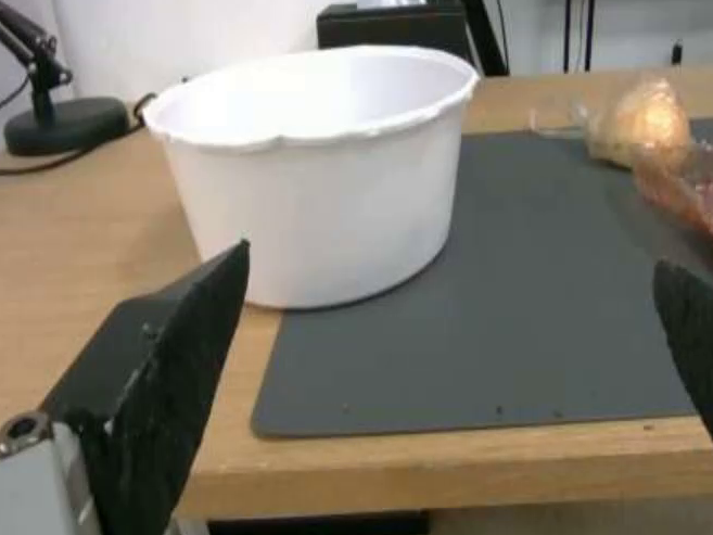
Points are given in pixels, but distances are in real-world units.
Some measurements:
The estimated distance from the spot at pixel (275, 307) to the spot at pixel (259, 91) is 7.5 inches.
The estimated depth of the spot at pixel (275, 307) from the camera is 13.8 inches.
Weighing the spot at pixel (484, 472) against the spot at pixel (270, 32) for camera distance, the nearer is the spot at pixel (484, 472).
